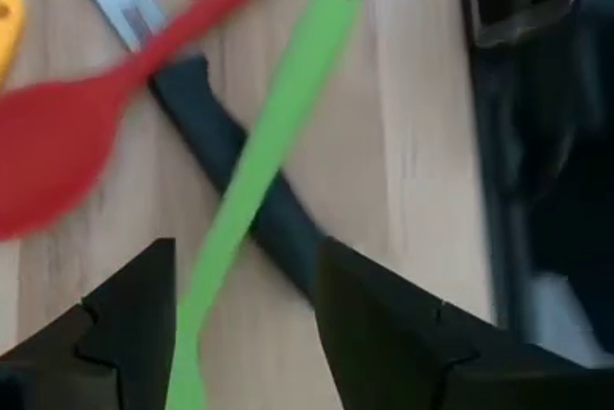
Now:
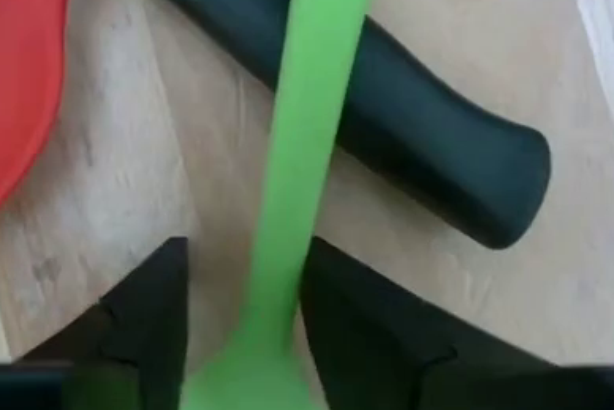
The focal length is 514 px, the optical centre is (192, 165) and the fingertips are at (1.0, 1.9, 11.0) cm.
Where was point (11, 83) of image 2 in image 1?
[73, 149]
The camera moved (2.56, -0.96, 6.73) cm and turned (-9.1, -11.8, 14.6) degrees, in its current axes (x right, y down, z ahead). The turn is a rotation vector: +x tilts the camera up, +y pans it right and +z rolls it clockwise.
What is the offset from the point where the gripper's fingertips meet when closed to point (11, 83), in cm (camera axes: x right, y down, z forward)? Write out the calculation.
In image 1: (73, 149)
Lens distortion: small
Corrected for the turn = (73, 149) rotated by (9.1, 11.8, -14.6) degrees = (169, 85)
Parallax in x = 169 − 11 = 158 px
Pixels from centre = 169 − 192 = -23 px
Depth = (focal length × move right − pixels from centre × move ahead) / parallax = (514 × 2.56 − (-23) × 6.73) / 158 = (1315.84 − (-154.79)) / 158 = 1470.63 / 158 = 9.3 cm
Right of the camera = (x − centre x) × depth / focal length = (11 − 192) × 9.3 / 514 = -3.3 cm
Down from the camera = (y − centre y) × depth / focal length = (83 − 165) × 9.3 / 514 = -1.5 cm
From the fingertips = (right, down, depth) − fingertips = (-3.3, -1.5, 9.3) − (1.0, 1.9, 11.0) = (-4.3, -3.4, -1.7) cm
Would closing now pinch that exact spot? no
